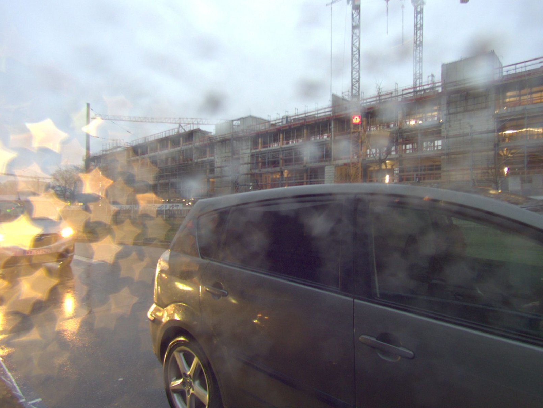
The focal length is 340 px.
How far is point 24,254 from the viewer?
7490 millimetres

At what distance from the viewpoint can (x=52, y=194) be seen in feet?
25.7

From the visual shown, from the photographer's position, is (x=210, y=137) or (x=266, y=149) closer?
(x=266, y=149)

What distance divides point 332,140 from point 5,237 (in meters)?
49.3

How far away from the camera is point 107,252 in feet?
36.2

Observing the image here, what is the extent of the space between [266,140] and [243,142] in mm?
4796

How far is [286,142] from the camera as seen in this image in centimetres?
5964

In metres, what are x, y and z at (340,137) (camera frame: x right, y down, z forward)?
(10.67, -9.92, 52.06)

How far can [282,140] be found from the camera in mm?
60491

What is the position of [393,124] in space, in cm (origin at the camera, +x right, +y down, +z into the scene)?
(364, -230, 1000)

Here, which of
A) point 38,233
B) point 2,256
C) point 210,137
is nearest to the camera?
point 2,256

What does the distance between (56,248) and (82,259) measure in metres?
1.96

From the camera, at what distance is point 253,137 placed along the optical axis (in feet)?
215

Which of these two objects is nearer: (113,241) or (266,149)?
(113,241)

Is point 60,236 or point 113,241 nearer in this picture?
point 60,236

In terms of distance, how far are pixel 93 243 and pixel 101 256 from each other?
4618 mm

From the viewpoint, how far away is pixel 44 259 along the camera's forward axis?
25.4ft

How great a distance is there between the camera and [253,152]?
65265 millimetres

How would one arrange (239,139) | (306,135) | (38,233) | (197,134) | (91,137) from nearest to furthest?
(38,233), (91,137), (306,135), (239,139), (197,134)

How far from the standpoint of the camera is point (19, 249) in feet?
24.4

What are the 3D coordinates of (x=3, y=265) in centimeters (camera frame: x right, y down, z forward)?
(-570, 126, 728)

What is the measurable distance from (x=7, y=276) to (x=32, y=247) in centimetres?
74

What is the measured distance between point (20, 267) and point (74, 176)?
1052 inches
